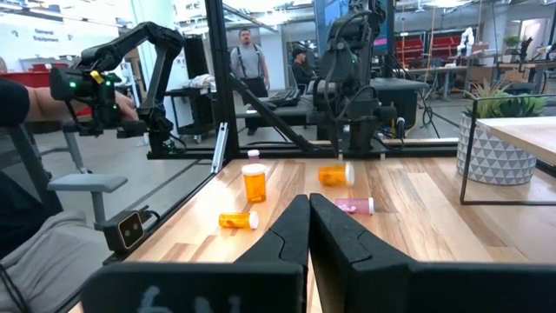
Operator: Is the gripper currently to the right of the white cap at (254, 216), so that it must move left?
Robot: yes
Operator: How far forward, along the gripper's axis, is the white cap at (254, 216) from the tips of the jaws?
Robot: 30.1cm
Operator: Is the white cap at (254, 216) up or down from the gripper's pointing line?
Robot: down
